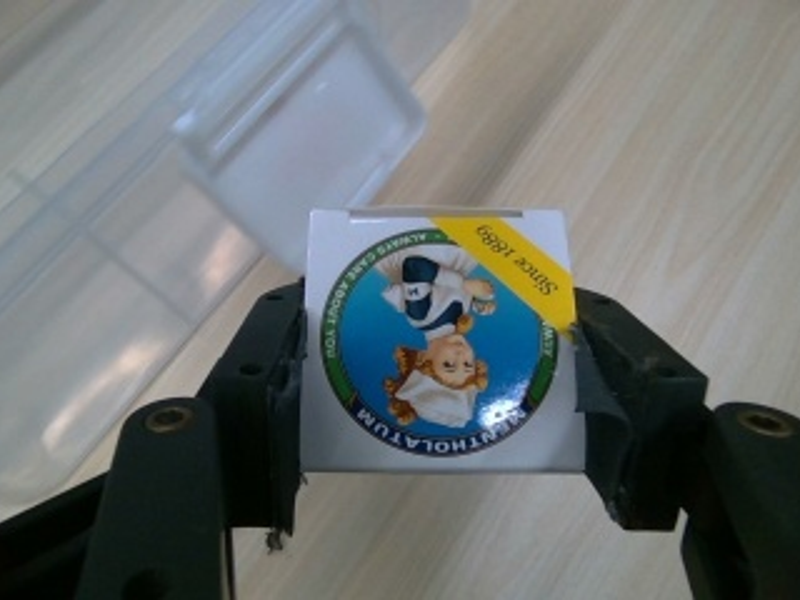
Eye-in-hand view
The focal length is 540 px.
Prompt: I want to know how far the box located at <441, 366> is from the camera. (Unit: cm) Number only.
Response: 7.7

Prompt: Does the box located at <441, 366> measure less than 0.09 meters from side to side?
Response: yes

